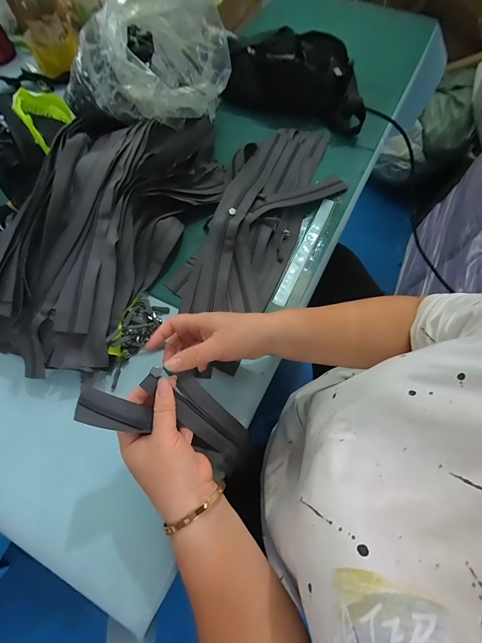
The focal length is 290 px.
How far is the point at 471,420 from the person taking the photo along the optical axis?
190mm

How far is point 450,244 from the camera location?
3.236 feet

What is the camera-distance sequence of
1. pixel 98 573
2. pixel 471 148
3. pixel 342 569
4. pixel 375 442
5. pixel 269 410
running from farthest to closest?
1. pixel 471 148
2. pixel 269 410
3. pixel 98 573
4. pixel 375 442
5. pixel 342 569

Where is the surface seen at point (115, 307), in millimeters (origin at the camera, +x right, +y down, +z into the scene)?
(-170, -19, 390)

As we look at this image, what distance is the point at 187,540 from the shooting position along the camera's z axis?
244 mm

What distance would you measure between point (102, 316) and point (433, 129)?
142.9 cm

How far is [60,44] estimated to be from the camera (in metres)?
0.55

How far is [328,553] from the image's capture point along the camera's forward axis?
0.645 ft

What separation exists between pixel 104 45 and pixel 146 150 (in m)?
0.13

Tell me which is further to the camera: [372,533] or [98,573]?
[98,573]

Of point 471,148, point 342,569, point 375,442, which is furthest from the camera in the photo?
point 471,148

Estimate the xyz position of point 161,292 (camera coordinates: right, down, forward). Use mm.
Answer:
(-120, -43, 431)

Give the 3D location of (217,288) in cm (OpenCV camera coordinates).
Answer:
(-3.4, -4.7, 40.8)

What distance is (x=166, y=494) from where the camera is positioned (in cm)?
25.0

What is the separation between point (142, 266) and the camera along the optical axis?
1.377 feet

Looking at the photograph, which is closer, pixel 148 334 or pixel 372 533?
pixel 372 533

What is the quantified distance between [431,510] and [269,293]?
0.994 ft

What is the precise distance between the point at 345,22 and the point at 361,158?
0.55 meters

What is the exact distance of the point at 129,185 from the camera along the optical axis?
40.4 cm

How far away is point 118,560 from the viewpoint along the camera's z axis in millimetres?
315

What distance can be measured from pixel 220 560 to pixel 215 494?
0.05 metres

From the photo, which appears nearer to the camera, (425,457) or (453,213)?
(425,457)

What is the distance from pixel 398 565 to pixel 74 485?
1.127ft
